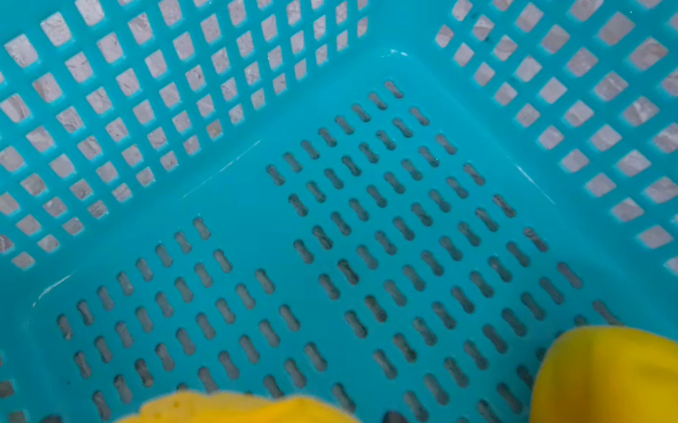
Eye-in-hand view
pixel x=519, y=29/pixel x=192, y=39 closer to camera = Pixel x=192, y=39
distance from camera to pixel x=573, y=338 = 17.5 cm
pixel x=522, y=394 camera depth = 19.0 cm
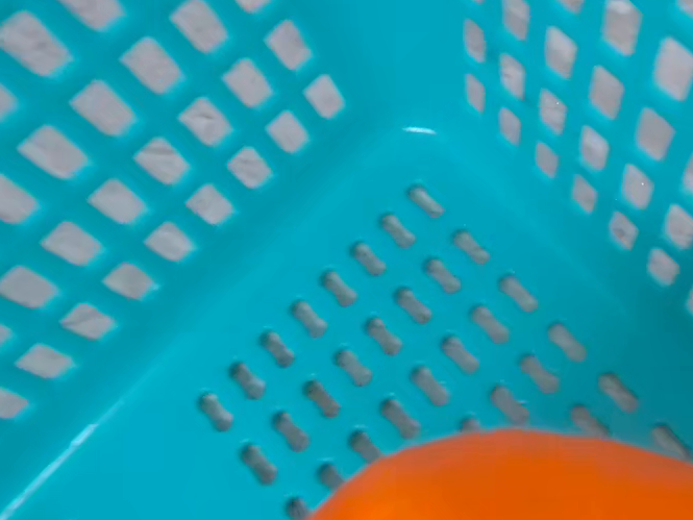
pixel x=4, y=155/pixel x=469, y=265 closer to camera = Pixel x=4, y=155
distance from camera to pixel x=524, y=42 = 12.6 cm
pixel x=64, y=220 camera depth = 14.8 cm
